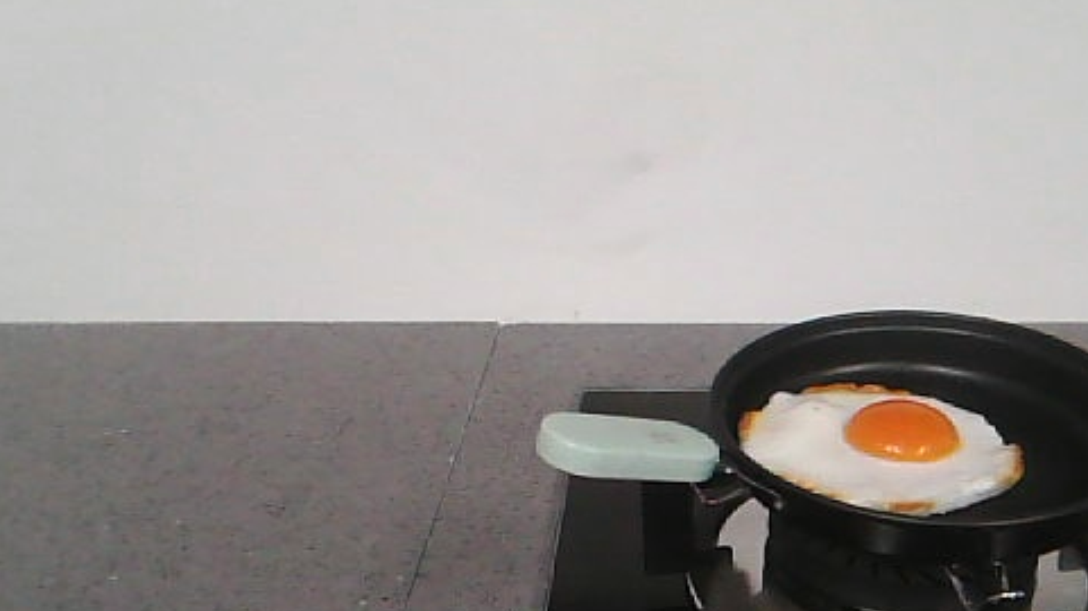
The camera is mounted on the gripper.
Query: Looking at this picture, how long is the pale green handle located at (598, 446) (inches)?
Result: 2.4in.
